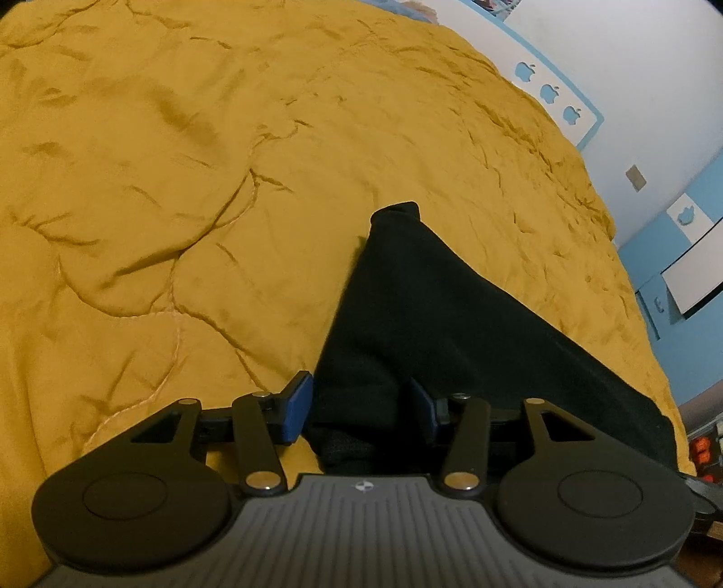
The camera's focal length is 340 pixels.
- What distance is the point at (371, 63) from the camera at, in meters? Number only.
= 0.595
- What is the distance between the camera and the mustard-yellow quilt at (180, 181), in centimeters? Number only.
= 17.1
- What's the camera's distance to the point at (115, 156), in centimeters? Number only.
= 15.1
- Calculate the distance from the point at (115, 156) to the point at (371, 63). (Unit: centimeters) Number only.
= 64.3
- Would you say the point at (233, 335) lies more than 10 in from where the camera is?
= no
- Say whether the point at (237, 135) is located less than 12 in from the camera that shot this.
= yes
